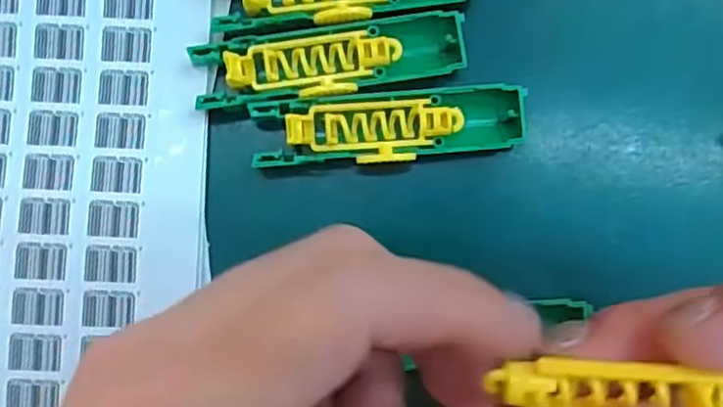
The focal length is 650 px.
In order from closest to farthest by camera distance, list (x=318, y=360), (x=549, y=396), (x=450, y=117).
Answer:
(x=318, y=360) < (x=549, y=396) < (x=450, y=117)

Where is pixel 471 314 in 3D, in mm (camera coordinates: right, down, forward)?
(20, 20, 119)

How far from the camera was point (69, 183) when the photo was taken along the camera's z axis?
0.192 m

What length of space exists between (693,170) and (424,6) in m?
0.094

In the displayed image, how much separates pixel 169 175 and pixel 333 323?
0.107m

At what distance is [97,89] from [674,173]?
6.86 inches

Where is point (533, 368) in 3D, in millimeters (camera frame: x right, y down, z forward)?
(32, 30, 120)

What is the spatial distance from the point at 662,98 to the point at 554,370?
117mm

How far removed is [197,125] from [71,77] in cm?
4.1

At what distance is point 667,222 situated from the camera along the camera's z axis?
0.641 ft

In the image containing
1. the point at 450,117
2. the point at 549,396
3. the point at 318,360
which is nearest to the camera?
the point at 318,360

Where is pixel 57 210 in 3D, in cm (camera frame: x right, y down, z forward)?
(-8.9, 0.2, 19.1)

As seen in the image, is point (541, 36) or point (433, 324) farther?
point (541, 36)

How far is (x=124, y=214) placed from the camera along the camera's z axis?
190mm

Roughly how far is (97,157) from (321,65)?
71 mm

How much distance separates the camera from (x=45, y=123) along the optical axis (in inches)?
7.61

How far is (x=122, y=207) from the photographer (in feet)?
0.625

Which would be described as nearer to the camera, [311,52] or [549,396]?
[549,396]

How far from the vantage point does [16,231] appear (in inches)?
7.49

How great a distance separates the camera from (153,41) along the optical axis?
0.195 metres

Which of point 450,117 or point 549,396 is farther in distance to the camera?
point 450,117

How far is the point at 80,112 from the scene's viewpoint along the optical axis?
194 mm

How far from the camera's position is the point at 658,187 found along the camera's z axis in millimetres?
196
